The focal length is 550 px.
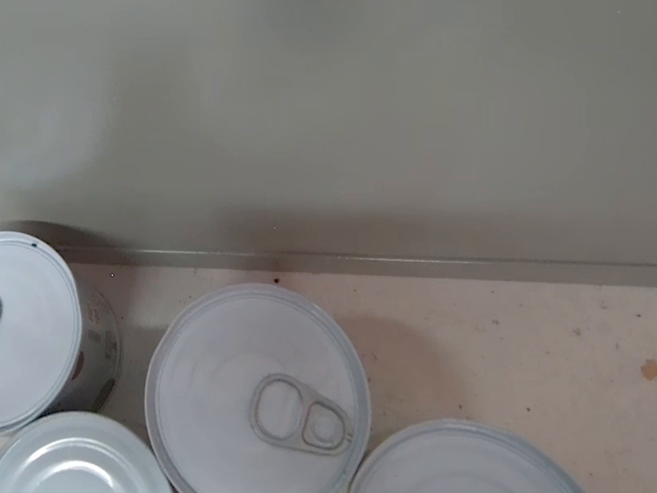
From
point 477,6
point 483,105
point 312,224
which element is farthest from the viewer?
point 312,224

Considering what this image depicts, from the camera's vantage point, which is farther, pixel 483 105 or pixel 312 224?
pixel 312 224

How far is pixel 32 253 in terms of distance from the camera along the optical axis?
0.198 meters

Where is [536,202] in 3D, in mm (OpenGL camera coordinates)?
(61, 14, -203)

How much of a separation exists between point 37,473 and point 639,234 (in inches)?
8.75

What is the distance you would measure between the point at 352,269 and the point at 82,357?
0.126 metres

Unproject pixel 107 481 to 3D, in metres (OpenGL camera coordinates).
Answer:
(-0.075, -0.076, -0.177)

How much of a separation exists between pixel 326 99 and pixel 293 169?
0.125ft

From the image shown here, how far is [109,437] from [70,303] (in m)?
0.049

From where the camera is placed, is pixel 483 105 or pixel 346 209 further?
pixel 346 209

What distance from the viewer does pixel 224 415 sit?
0.189 metres

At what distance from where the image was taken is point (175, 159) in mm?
167

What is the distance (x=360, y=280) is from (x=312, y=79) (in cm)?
14.6

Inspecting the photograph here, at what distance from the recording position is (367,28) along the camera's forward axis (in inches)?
4.64

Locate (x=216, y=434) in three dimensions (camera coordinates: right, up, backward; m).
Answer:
(-0.039, -0.060, -0.186)

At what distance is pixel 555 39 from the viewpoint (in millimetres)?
126

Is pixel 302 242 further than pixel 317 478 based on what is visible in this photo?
Yes

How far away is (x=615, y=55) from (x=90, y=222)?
0.177m

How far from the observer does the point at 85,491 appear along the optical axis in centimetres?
17.5

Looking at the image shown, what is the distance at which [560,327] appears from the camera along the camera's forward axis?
271mm

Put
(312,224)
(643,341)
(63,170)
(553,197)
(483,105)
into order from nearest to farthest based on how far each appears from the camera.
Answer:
(483,105) < (63,170) < (553,197) < (312,224) < (643,341)

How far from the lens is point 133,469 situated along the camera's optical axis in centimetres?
17.8

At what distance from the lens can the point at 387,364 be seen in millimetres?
258
